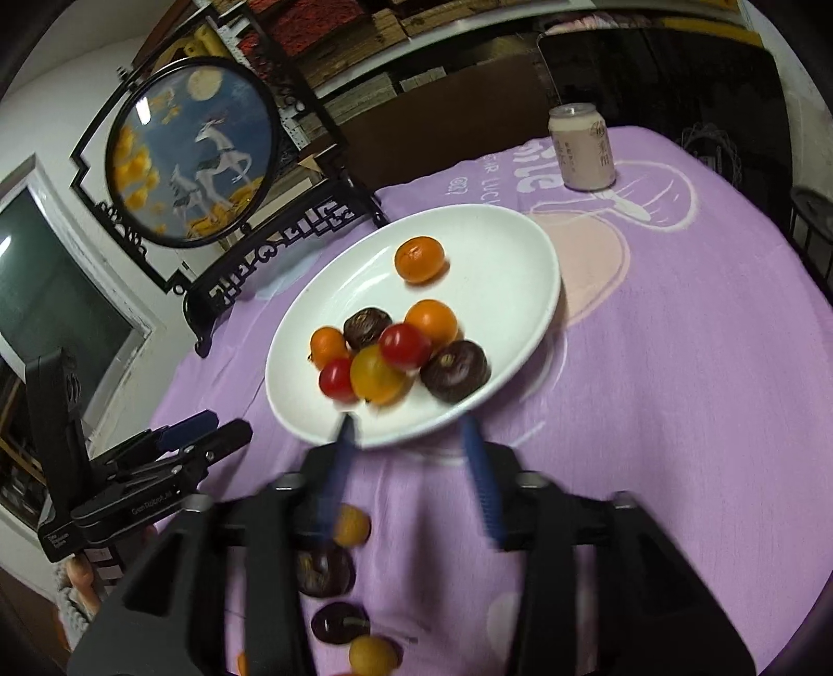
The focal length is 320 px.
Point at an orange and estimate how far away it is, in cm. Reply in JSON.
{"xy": [420, 259], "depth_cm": 26.7}
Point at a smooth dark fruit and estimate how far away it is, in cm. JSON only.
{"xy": [455, 372], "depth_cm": 17.7}
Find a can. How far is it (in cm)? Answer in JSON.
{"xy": [577, 125], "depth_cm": 23.1}
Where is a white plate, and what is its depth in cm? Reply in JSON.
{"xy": [501, 282], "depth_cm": 24.1}
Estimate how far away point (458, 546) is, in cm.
13.9
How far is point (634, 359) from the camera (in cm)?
15.3
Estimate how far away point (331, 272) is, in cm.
33.8
